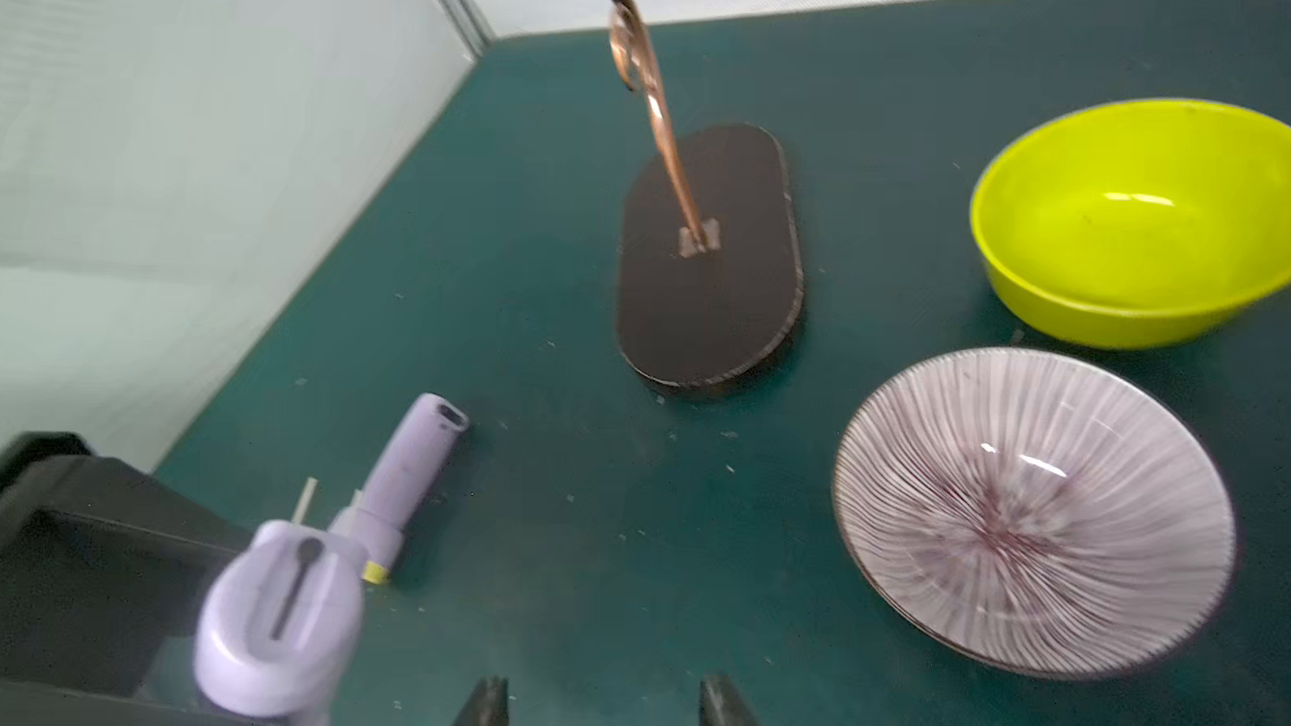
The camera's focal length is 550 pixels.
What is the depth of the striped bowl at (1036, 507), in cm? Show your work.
True size ≈ 12.0 cm
Opposite edges: (964, 653), (1105, 371)
Size in the image = √((1105 − 964)² + (653 − 371)²) = 315 px
Distance from the camera = focal length × true size / size in the image = 550 × 12.0 / 315 = 21.0 cm
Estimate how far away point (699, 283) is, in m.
0.362
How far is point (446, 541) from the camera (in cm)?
36.5
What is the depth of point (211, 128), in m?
0.551
